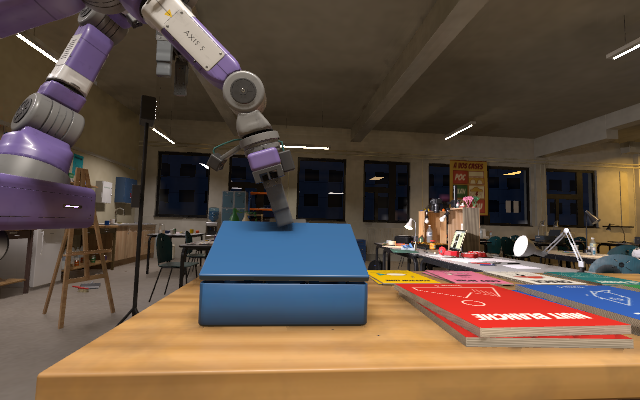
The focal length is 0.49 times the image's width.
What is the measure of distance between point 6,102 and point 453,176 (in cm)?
963.9

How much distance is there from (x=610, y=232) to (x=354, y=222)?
8010 mm

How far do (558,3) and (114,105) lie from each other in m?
8.45

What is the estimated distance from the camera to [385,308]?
1.872 feet

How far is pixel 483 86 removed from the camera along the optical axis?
6338 mm

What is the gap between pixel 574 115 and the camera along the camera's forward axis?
781.5 cm

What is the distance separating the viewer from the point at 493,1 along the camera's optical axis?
3951mm

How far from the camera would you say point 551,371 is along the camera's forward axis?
0.35 m

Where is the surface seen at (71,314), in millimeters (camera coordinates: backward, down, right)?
(-3420, 1209, -2625)

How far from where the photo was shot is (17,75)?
15.827 ft

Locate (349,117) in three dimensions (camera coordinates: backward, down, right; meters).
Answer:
(-8.384, -2.136, 0.764)

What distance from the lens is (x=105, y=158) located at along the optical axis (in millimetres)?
7124

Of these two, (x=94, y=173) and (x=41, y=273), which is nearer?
(x=41, y=273)

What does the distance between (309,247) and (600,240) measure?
41.981 feet

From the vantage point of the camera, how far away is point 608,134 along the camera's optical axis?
25.147 ft

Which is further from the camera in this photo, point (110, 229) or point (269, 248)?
point (110, 229)

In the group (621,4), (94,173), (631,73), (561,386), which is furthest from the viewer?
(94,173)

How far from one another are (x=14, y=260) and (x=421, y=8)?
641.0cm

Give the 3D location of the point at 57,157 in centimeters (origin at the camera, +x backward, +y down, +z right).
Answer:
(-75.0, -9.8, -60.8)

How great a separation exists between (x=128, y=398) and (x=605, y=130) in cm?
1029.8

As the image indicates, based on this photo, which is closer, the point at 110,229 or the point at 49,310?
the point at 49,310

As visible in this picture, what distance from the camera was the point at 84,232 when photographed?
3325 millimetres

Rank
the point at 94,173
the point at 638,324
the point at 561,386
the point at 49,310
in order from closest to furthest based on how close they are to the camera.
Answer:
the point at 561,386 → the point at 638,324 → the point at 49,310 → the point at 94,173
